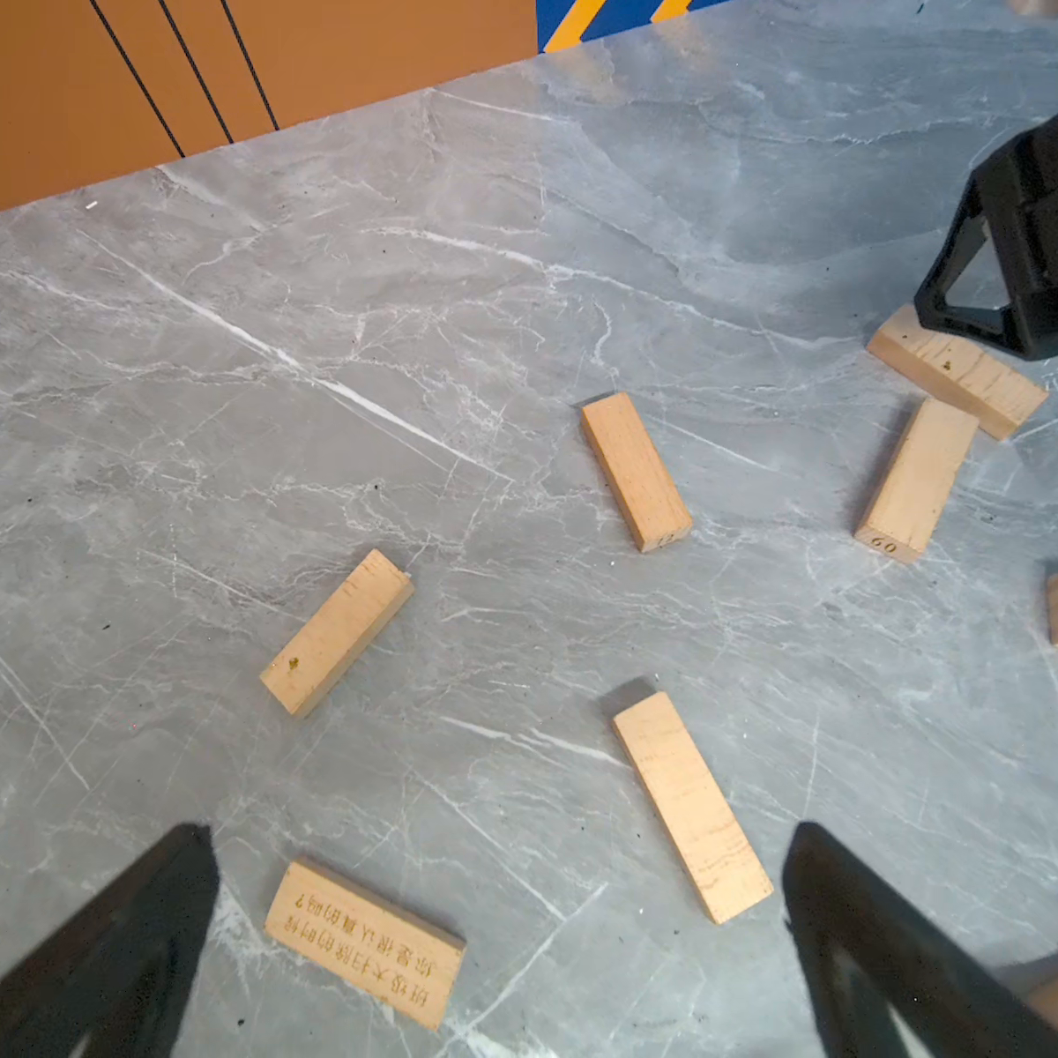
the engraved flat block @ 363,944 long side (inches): 3.0
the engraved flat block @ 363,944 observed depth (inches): 8.7
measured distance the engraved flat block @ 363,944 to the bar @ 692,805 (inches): 5.2
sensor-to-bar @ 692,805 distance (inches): 9.0
